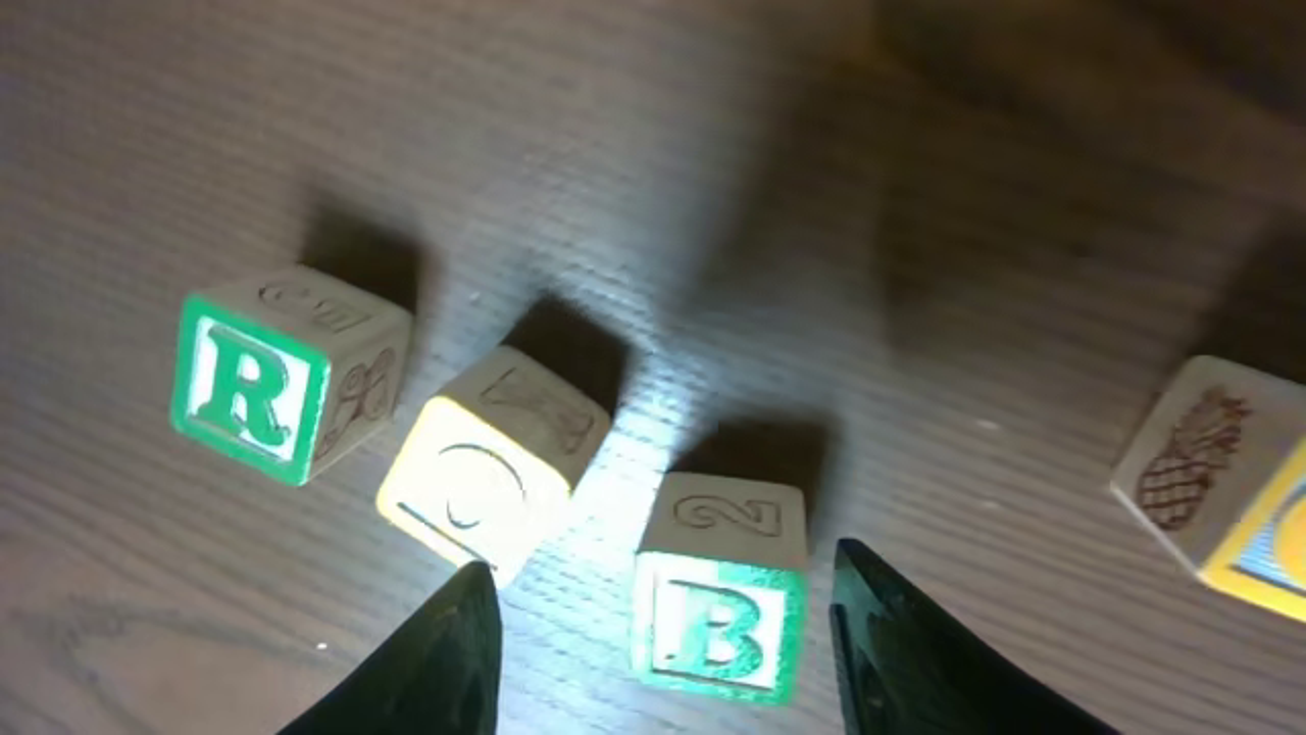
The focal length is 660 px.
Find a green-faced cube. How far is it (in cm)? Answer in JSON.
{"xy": [292, 348], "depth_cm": 11.6}
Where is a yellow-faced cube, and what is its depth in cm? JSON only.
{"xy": [1209, 480], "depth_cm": 10.3}
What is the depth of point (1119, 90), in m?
0.107
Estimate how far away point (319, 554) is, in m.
0.169
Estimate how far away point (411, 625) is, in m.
0.074
